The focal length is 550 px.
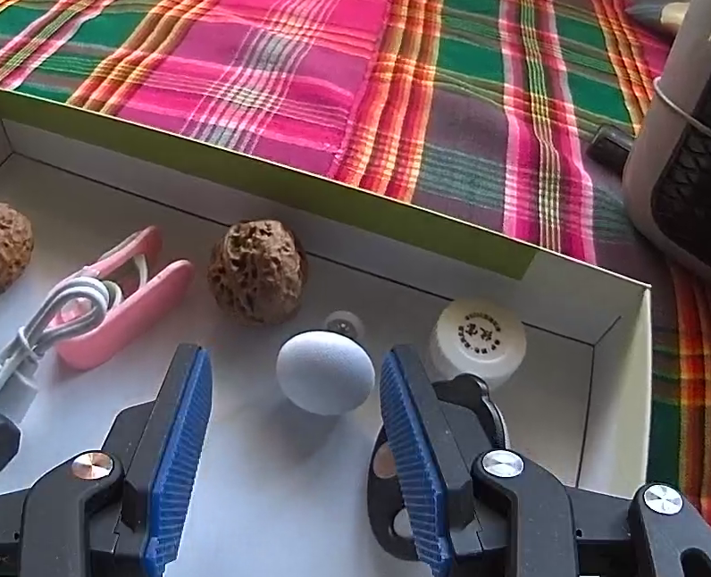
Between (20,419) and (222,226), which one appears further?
(222,226)

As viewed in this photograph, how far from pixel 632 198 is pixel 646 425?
109 millimetres

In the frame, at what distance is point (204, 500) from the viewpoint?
135mm

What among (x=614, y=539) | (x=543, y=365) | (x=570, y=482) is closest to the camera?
(x=614, y=539)

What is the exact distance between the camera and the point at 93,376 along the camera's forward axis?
14.8 centimetres

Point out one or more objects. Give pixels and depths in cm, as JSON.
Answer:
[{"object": "small white round case", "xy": [476, 340], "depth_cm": 14.9}, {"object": "walnut", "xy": [257, 282], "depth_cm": 14.6}]

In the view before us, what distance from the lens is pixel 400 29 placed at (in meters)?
0.282

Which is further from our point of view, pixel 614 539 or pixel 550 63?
pixel 550 63

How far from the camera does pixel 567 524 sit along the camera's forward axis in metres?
0.071

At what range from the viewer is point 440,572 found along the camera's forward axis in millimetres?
73

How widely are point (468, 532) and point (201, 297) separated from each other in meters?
0.118

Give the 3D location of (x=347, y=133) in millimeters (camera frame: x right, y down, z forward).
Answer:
(-3, -64, 222)

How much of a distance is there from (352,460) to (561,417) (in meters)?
0.065

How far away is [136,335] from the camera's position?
0.510 ft

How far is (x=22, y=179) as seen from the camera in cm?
18.5

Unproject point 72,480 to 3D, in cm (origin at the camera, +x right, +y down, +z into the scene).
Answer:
(-4.2, 3.1, 7.3)

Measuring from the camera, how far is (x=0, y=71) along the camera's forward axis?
22.7cm

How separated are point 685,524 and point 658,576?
13mm
